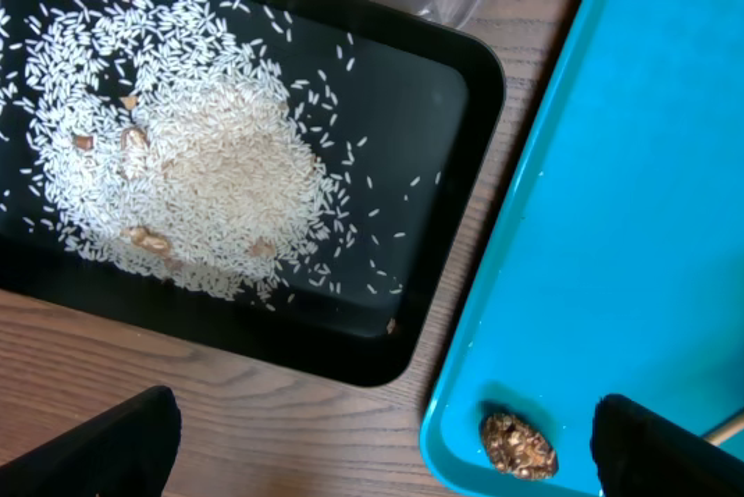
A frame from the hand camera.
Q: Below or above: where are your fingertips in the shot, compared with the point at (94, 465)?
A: above
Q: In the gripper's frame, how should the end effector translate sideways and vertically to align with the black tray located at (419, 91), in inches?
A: 0.7 in to the right, 1.7 in up
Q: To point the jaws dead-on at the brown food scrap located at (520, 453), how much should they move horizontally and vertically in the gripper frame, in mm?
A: 82 mm to the right, 161 mm down
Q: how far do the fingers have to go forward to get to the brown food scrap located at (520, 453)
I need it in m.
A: 0.123 m
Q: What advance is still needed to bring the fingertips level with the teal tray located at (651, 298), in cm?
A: 16.4 cm
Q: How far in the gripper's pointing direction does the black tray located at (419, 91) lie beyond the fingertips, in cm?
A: 18.1 cm
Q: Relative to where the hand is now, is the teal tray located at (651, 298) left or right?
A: right
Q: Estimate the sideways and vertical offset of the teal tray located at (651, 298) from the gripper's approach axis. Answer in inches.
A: 6.4 in to the right, 2.9 in down
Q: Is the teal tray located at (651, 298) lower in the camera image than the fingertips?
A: no
